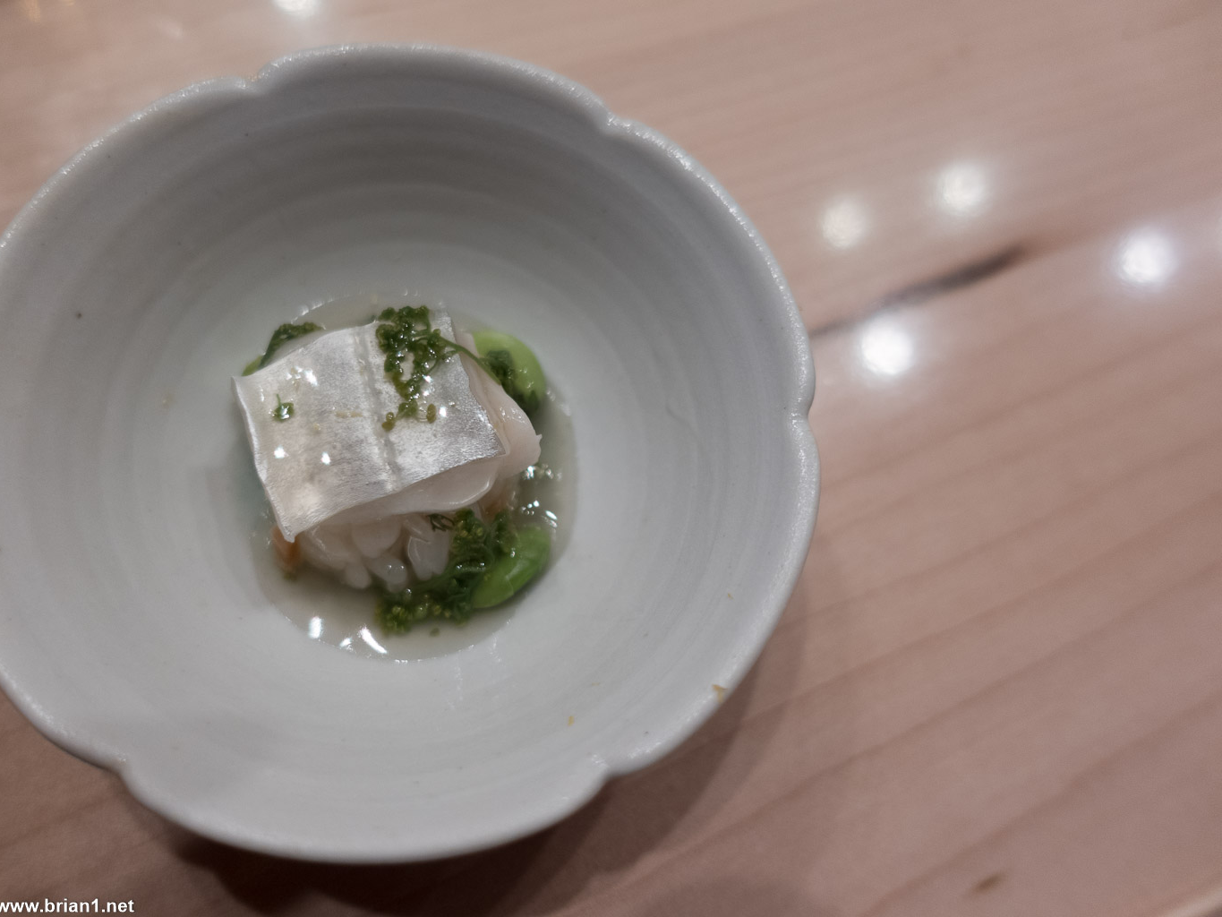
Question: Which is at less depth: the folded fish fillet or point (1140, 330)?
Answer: folded fish fillet

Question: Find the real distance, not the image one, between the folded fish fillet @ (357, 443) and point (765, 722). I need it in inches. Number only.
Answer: 3.0

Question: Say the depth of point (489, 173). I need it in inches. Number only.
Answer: 5.7

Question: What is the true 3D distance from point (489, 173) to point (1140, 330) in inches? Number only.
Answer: 5.0

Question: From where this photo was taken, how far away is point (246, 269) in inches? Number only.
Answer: 5.9

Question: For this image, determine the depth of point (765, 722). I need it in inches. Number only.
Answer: 5.4

